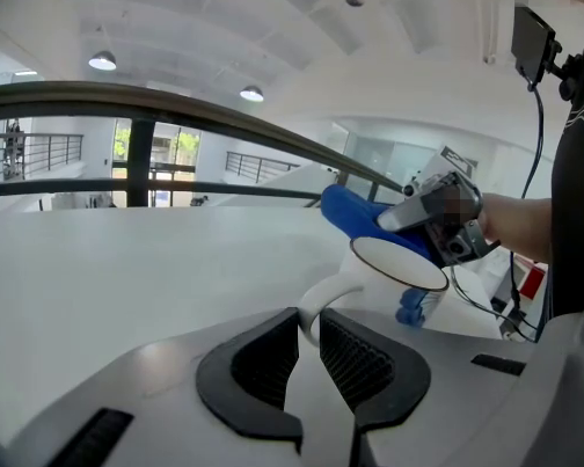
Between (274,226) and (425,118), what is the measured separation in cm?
346.3

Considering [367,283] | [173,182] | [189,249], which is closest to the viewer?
[367,283]

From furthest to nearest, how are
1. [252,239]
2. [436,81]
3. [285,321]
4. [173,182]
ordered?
1. [436,81]
2. [173,182]
3. [252,239]
4. [285,321]

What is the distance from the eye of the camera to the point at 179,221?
32.9 cm

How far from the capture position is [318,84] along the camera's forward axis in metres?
3.40

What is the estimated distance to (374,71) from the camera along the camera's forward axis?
245.6 centimetres

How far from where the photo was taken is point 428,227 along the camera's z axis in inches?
7.12

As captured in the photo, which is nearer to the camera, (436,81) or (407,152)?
(436,81)

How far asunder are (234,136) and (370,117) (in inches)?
140.37

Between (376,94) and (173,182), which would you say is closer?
(173,182)

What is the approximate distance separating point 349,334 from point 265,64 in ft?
19.12

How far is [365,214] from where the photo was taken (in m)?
0.17

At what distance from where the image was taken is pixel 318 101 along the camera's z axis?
11.625ft

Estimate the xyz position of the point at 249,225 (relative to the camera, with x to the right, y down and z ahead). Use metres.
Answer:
(-0.099, -0.019, 0.405)

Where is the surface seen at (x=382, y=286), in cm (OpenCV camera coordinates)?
(6.3, 3.8, 11.1)

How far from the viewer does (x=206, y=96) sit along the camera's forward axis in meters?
4.79

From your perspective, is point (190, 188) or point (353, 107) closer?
point (190, 188)

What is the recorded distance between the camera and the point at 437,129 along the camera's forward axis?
220.4cm

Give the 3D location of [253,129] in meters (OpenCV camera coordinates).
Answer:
(-0.132, -0.340, 0.515)

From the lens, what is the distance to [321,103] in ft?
11.49

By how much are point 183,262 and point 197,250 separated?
0.04 m

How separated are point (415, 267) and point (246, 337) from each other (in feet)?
0.49

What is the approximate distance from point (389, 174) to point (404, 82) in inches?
99.74
